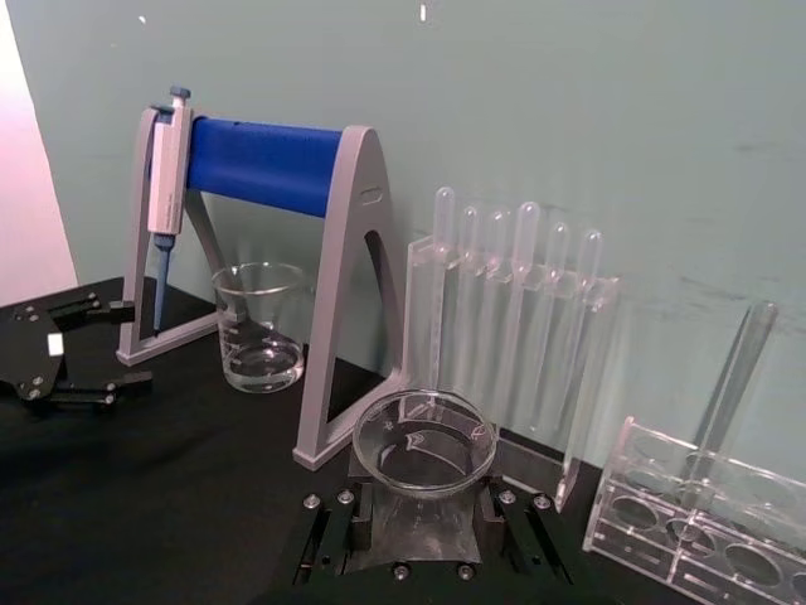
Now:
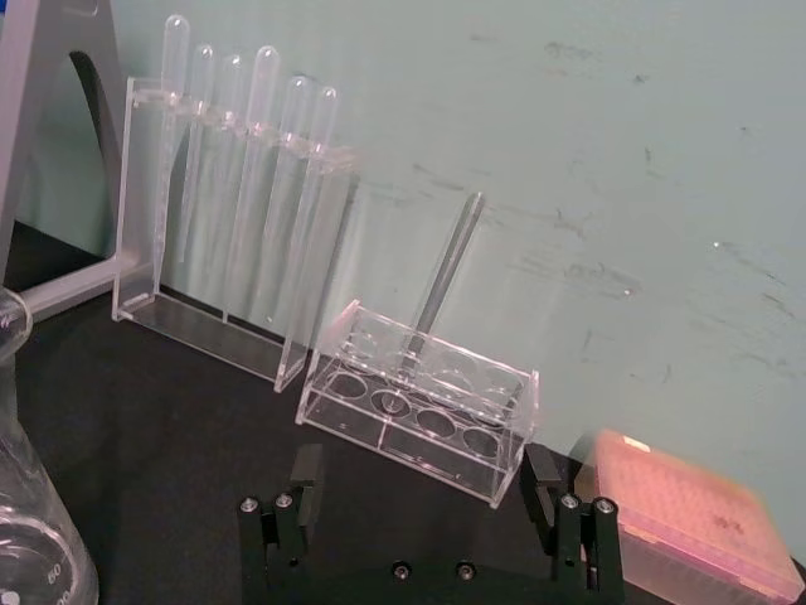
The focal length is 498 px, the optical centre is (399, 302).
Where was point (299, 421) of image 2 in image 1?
[586, 549]
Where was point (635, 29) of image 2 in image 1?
out of view
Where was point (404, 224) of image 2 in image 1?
[677, 338]
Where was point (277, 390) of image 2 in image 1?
[558, 510]
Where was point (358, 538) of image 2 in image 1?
out of view
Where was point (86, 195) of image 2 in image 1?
[366, 326]
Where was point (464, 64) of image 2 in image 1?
[733, 175]
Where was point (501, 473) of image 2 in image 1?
out of view
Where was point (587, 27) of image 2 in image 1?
out of view
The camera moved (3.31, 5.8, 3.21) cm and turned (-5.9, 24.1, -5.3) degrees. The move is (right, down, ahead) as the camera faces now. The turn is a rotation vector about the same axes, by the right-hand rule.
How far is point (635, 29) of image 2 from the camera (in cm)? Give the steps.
Match in image 1: out of view, so can't triangulate
Estimated depth ≈ 30.1 cm
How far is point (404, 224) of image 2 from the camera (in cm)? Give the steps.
Match in image 1: (677, 338)
Lens distortion: small
Without the rotation = (677, 338) rotated by (5.9, -24.1, 5.3) degrees = (441, 298)
Shift in y = 298 - 224 = 74 px
Pixels from centre = 298 - 302 = -4 px
Depth = (focal length × move down - pixels from centre × move ahead) / shift = (498 × 5.8 - (-4) × 3.21) / 74 = (2888.4 - (-12.84)) / 74 = 2901.24 / 74 = 39.2 cm
